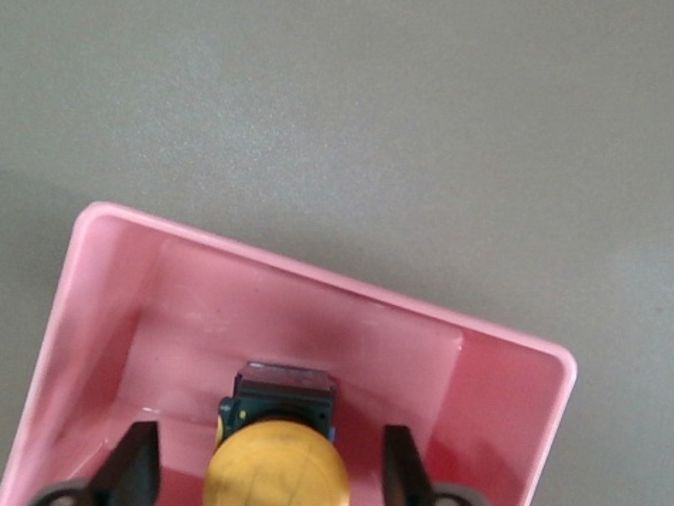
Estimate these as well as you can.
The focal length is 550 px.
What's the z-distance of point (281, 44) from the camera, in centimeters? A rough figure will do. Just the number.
21
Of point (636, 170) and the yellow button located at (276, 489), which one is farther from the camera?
point (636, 170)
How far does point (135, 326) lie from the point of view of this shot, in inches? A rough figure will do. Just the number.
8
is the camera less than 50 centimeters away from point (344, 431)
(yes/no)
Yes
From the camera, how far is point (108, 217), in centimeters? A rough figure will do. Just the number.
14
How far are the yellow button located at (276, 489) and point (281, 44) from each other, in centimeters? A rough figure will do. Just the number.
16
